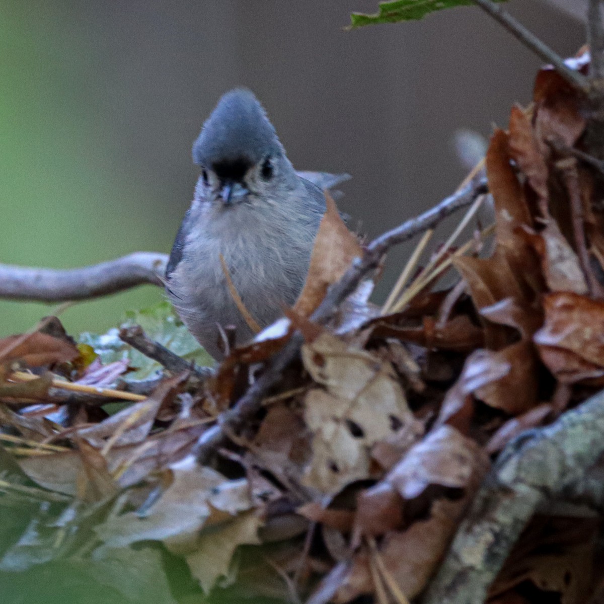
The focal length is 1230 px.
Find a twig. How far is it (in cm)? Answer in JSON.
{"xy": [328, 311], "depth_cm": 35.8}
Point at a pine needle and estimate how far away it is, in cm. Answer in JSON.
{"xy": [80, 387], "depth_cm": 42.2}
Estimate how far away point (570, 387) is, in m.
0.335
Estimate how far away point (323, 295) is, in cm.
36.9
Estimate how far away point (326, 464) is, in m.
0.332
